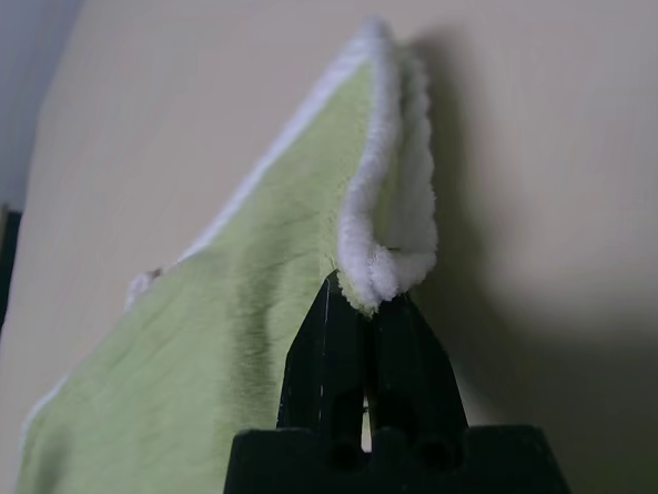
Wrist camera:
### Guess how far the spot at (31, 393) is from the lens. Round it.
Its depth is about 50 cm.

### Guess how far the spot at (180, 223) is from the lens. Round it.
Its depth is about 30 cm.

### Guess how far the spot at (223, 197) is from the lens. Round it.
Its depth is about 27 cm.

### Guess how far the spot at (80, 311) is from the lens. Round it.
Its depth is about 43 cm.

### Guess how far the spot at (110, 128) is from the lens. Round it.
Its depth is about 54 cm.

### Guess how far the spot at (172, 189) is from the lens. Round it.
Its depth is about 33 cm.

